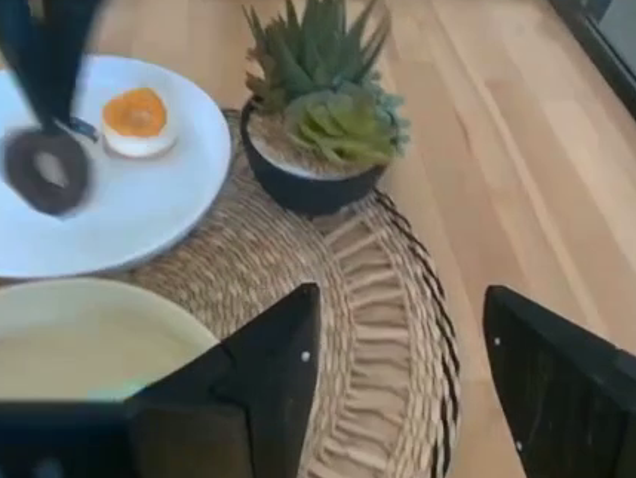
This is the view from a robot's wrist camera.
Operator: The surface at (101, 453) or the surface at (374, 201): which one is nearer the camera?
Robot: the surface at (101, 453)
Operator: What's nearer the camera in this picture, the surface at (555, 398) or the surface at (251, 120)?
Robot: the surface at (555, 398)
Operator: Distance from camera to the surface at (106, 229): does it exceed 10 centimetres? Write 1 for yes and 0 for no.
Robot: 1
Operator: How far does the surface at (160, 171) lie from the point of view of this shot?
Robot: 34.8 centimetres
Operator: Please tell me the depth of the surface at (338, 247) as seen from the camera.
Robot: 33.1 centimetres
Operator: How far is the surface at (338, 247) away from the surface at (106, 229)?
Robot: 14.9 centimetres
